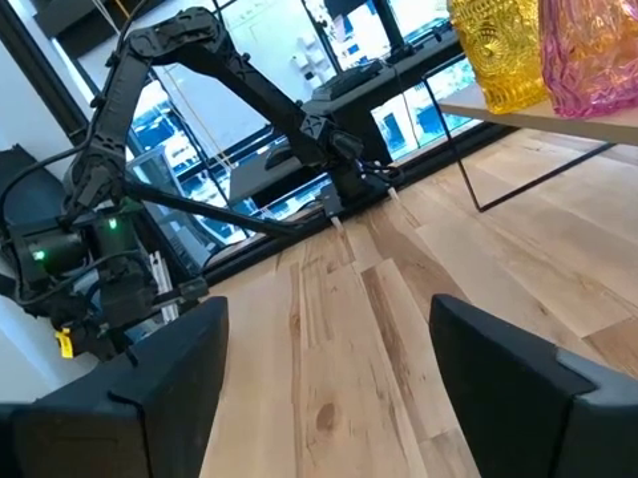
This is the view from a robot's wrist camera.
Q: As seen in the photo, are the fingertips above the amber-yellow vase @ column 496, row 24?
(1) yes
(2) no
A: 2
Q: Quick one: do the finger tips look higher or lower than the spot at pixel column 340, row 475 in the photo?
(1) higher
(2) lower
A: 1
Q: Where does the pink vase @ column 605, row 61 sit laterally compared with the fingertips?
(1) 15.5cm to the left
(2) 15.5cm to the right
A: 2
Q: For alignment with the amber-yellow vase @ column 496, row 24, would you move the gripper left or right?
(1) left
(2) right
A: 2
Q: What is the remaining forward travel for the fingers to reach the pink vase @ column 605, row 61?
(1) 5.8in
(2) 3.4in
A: 1
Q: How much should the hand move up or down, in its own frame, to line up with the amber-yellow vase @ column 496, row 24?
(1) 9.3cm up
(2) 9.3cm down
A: 1
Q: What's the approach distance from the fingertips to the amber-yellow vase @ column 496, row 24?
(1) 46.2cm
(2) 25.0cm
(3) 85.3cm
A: 2
